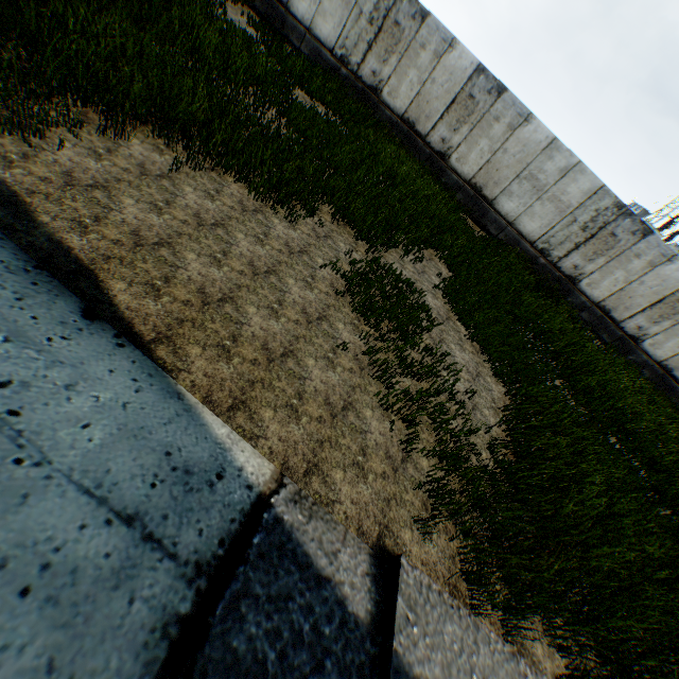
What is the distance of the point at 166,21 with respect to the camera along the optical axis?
22.9ft

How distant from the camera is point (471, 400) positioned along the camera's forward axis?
19.7ft

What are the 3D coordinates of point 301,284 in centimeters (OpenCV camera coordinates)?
(-58, -83, 518)

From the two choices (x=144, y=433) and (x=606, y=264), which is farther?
(x=606, y=264)

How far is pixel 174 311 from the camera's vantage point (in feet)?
12.0

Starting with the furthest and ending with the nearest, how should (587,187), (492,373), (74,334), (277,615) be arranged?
(587,187)
(492,373)
(74,334)
(277,615)

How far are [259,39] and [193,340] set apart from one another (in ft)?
41.8

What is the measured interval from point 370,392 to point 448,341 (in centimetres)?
287

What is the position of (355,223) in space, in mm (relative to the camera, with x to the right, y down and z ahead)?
(345, -2441, 7133)

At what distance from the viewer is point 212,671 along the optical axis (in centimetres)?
191

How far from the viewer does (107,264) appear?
3.53 m

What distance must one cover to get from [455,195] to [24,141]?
43.8 ft

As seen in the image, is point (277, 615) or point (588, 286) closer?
point (277, 615)

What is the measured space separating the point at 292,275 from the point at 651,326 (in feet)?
52.0

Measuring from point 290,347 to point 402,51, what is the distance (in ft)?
45.1

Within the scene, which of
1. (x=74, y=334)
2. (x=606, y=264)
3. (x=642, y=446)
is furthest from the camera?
(x=606, y=264)

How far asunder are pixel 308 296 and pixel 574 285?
44.9ft

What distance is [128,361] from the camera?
3.03 meters

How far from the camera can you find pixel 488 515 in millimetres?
4355

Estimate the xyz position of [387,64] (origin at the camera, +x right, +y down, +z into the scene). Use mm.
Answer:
(1822, -10390, 12812)

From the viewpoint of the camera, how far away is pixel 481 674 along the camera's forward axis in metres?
2.95

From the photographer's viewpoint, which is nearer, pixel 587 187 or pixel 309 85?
pixel 309 85

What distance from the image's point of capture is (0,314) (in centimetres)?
255
